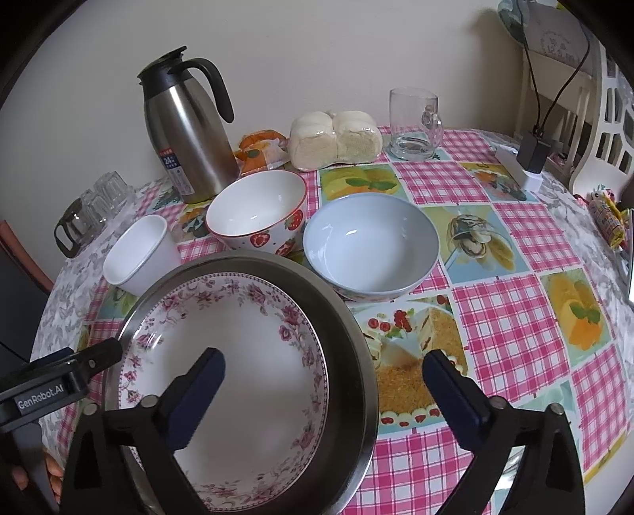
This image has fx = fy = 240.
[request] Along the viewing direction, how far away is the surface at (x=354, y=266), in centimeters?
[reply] ~23 centimeters
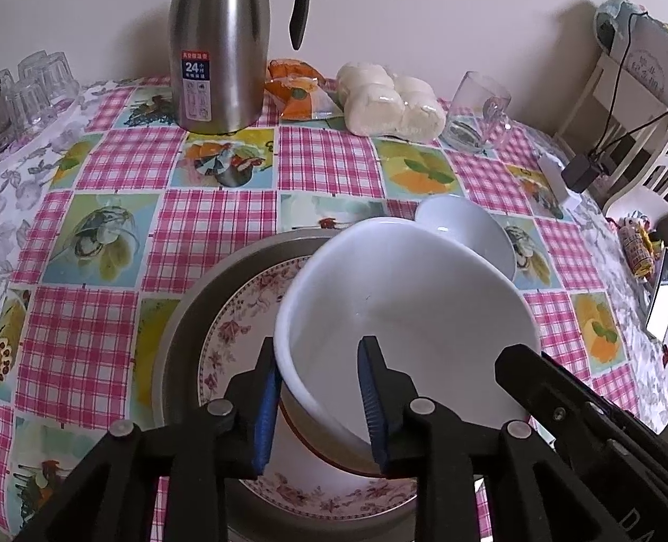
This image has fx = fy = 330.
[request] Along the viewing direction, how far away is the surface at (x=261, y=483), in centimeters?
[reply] ~15 centimeters
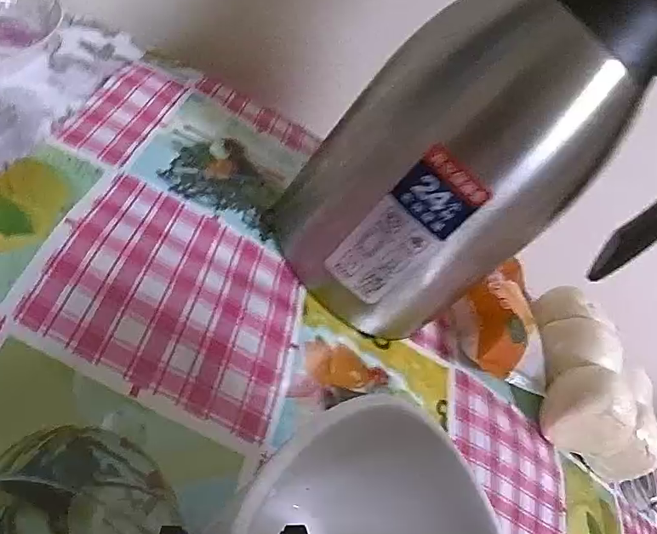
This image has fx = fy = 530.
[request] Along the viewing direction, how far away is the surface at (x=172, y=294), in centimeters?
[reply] ~24 centimeters
